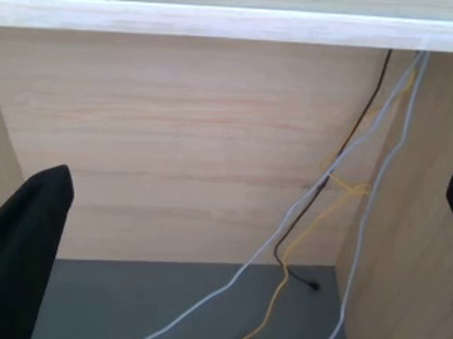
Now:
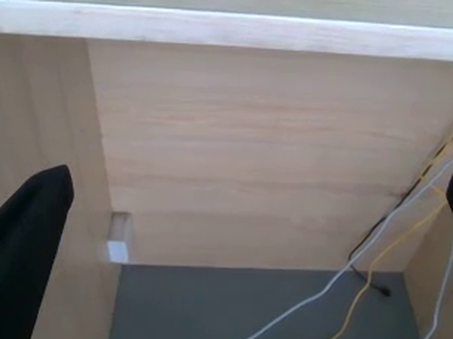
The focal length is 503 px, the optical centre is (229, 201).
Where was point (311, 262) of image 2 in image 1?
[239, 256]
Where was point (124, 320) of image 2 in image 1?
[47, 312]
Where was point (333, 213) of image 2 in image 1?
[251, 206]
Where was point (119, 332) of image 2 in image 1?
[42, 324]
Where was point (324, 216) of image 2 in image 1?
[243, 209]
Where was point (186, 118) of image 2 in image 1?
[86, 110]
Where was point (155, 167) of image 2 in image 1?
[65, 160]
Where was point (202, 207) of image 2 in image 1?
[120, 200]
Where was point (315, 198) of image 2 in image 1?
[230, 191]
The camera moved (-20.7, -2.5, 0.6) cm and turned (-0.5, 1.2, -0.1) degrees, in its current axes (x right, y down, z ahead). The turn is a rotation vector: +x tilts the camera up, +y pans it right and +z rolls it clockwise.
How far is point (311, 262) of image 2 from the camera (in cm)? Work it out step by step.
In image 1: (239, 256)
Lens distortion: small
Corrected for the turn = (239, 256) rotated by (0.5, -1.2, 0.1) degrees = (228, 252)
Disparity in x = 228 - 311 = -83 px
Pixels from centre = 228 - 229 = -1 px
Depth = (focal length * move right - pixels from centre * move ahead) / disparity = (503 * (-20.7) - (-1) * 0.6) / (-83) = (-10412.1 - (-0.6)) / (-83) = -10411.5 / (-83) = 125.4 cm
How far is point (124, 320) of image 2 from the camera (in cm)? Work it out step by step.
In image 1: (47, 312)
Lens distortion: small
Corrected for the turn = (47, 312) rotated by (0.5, -1.2, 0.1) degrees = (35, 308)
Disparity in x = 35 - 124 = -89 px
Pixels from centre = 35 - 229 = -194 px
Depth = (focal length * move right - pixels from centre * move ahead) / disparity = (503 * (-20.7) - (-194) * 0.6) / (-89) = (-10412.1 - (-116.4)) / (-89) = -10295.7 / (-89) = 115.7 cm
